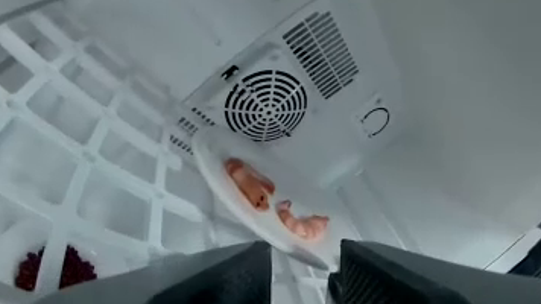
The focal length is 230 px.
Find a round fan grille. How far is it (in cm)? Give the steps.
Location: (266, 104)
Edges: (225, 106), (306, 106)
Span in the image = 306 - 225 = 81 px
Physical span: about 7.8 cm
Distance from the camera = focal length * physical span / span in the image = 230 * 7.8 / 81 = 22.1 cm
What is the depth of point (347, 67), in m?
0.229
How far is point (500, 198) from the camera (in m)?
0.179
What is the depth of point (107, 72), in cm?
11.6
